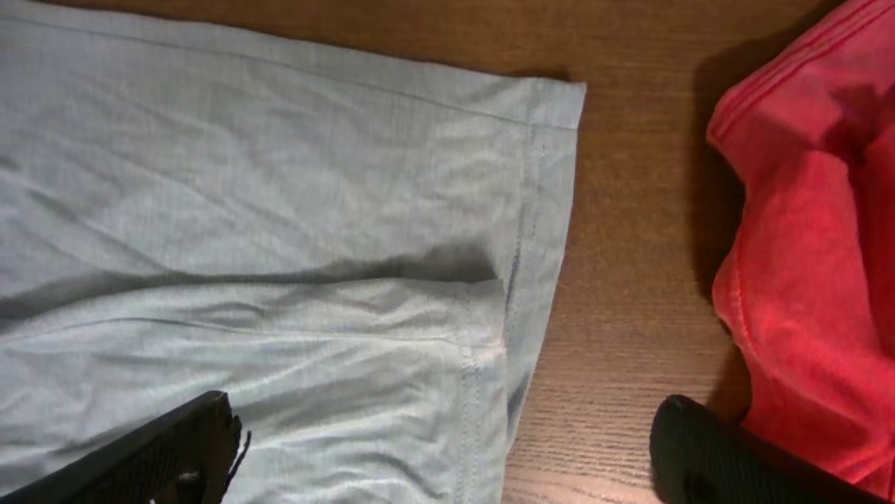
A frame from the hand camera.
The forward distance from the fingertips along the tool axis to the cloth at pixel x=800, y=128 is 11.4 cm.
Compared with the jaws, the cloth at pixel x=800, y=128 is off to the right.
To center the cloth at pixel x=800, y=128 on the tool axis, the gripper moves 14.3 cm to the right and 4.1 cm up.
